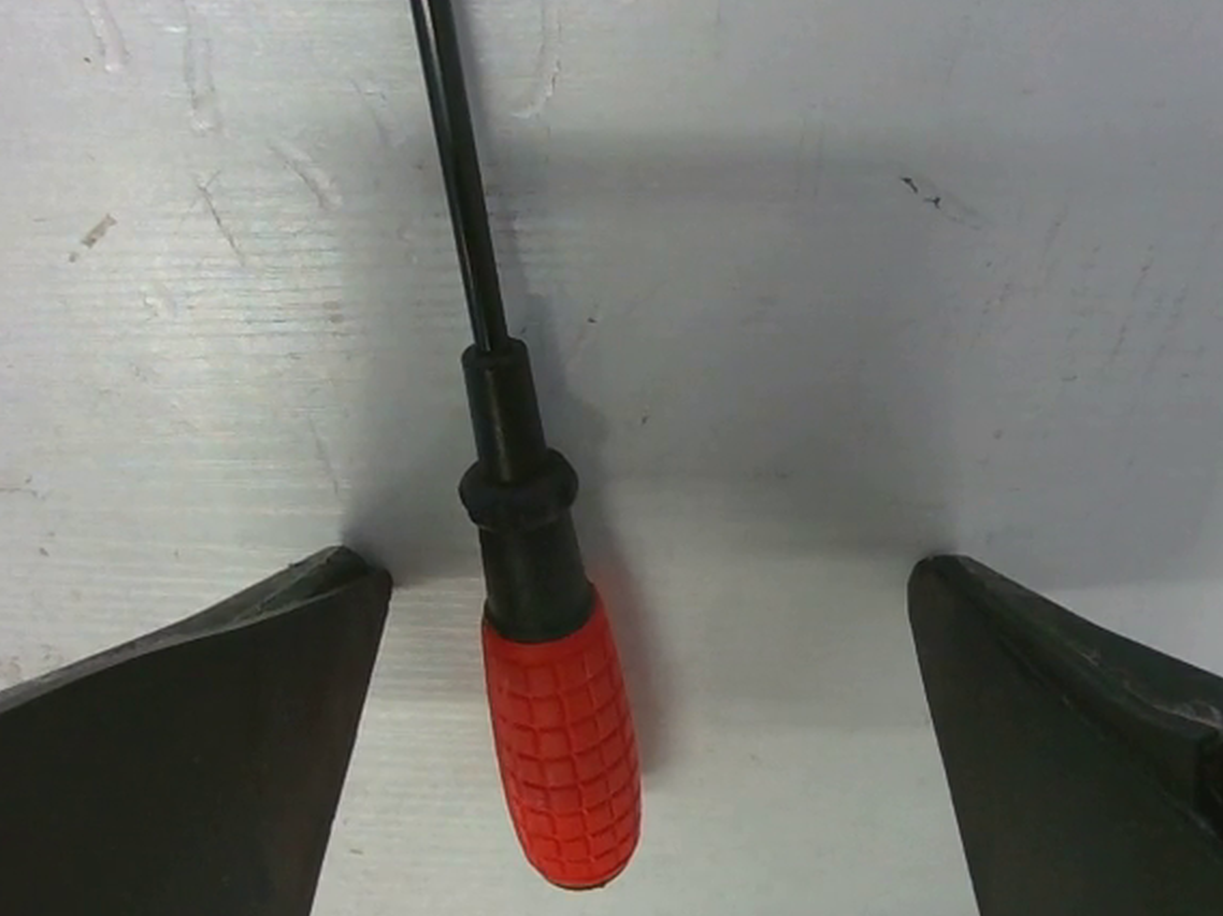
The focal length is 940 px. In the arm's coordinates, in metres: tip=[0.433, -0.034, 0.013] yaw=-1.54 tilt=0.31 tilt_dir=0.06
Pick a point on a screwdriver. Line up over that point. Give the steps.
Screwdriver: pixel (564, 734)
Spot straight below the gripper: (642, 566)
Error right in the picture ≈ -0.012 m
Error up in the picture ≈ -0.017 m
Picture right, in the arm's axes = (cos(yaw), sin(yaw)) = (cos(-1.54), sin(-1.54)) = (0.031, -1.000)
Picture up, in the arm's axes = (-sin(yaw), cos(yaw)) = (1.000, 0.031)
Move = error right * picture right + error up * picture up = -0.012 * (0.031, -1.000) + (-0.017) * (1.000, 0.031) = (-0.017, 0.011) m
Goal = tip + move = (0.433, -0.034) + (-0.017, 0.011) = (0.416, -0.023) m
Distance to move = sqrt((-0.017)^2 + 0.011^2) = 0.02025 m
Already lined up (within 0.02 m)? 0.02025 >= 0.02, so no
